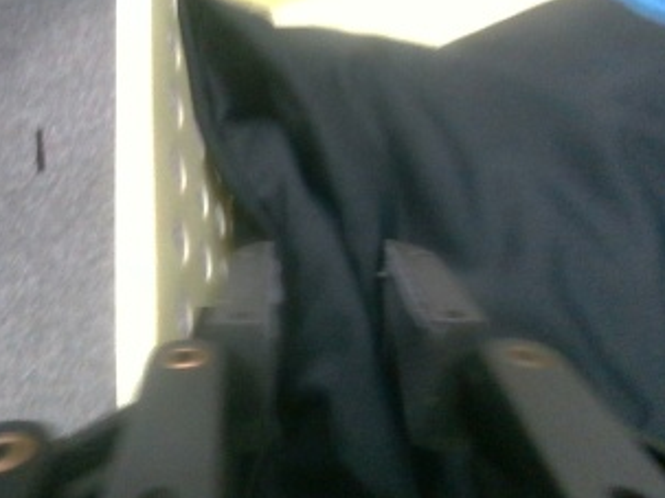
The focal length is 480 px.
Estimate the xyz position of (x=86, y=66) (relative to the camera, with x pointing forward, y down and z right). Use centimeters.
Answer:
(94.7, -38.5, -51.8)

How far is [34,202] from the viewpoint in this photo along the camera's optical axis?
0.878m

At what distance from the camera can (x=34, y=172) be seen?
0.894 m

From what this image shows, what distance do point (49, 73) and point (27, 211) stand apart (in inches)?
12.14

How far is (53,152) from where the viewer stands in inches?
35.60

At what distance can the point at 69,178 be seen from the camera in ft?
2.920

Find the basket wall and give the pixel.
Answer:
(181,209)

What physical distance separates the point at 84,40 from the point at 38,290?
54.1 cm

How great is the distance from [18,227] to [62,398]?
0.346m

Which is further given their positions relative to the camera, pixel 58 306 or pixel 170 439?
pixel 58 306

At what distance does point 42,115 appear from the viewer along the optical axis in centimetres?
92.3

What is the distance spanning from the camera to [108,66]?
0.946m

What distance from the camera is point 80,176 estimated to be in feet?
2.922

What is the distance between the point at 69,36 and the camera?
964mm

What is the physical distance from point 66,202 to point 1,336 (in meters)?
0.279

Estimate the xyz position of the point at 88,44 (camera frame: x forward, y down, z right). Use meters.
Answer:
(0.958, -0.437, -0.520)

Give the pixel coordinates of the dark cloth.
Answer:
[499,174]
